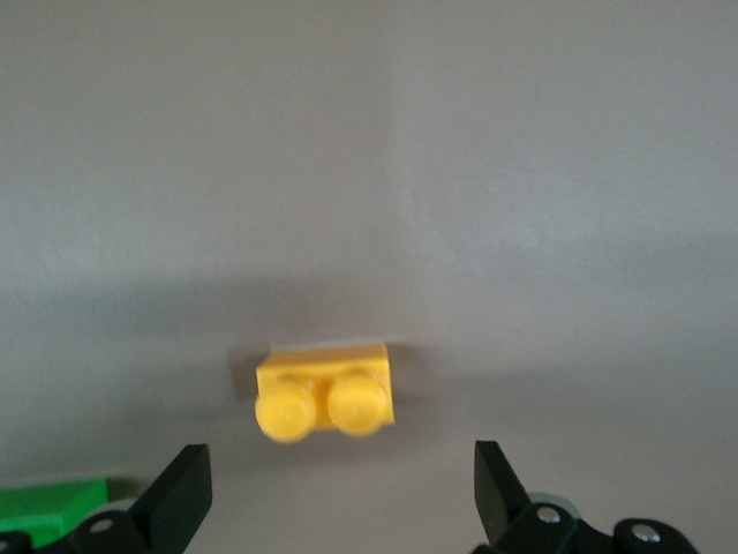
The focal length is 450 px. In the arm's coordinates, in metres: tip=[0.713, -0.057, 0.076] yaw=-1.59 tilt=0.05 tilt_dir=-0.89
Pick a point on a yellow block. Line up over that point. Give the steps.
Yellow block: pixel (337, 387)
Spot straight below the gripper: (346, 415)
Error right in the picture ≈ -0.004 m
Error up in the picture ≈ 0.012 m
Picture right, in the arm's axes = (cos(yaw), sin(yaw)) = (cos(-1.59), sin(-1.59)) = (-0.019, -1.000)
Picture up, in the arm's axes = (-sin(yaw), cos(yaw)) = (1.000, -0.019)
Move = error right × picture right + error up × picture up = -0.004 × (-0.019, -1.000) + 0.012 × (1.000, -0.019) = (0.012, 0.004) m
New position = tip + move = (0.713, -0.057) + (0.012, 0.004) = (0.725, -0.053) m
Length of the move = √(0.012² + 0.004²) = 0.013 m
Lined up before moving (within 0.02 m)? 0.013 < 0.02, so yes
